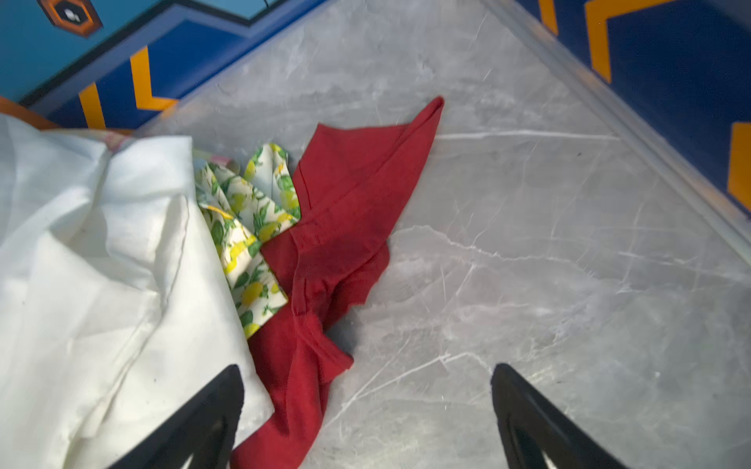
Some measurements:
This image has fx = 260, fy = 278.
lateral offset of the cloth at (358, 171) from the gripper fingers in centimetres? Leave out the unit. Use signs: + is right. -0.6
How much farther forward along the gripper's axis is the cloth at (358, 171) than the fingertips in centimetres? Leave out the unit. 20.6
As viewed from the wrist camera, by how much is the cloth at (358, 171) above or below the gripper's line in centimetres? Leave out the unit. Positive means down. -1.3
